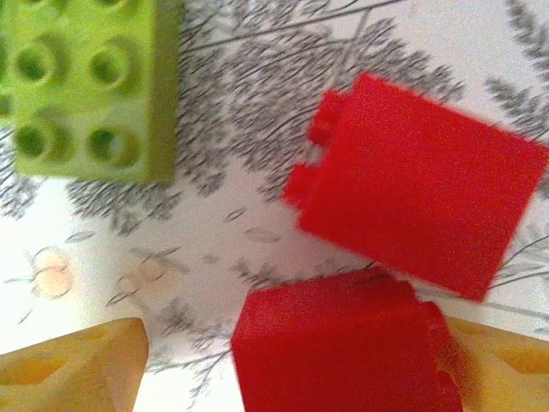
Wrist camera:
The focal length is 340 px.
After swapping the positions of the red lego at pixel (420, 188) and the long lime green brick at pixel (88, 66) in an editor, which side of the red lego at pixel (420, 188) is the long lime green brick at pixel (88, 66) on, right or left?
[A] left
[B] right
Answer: B
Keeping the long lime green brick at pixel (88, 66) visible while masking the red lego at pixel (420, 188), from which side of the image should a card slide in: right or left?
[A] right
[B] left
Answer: A
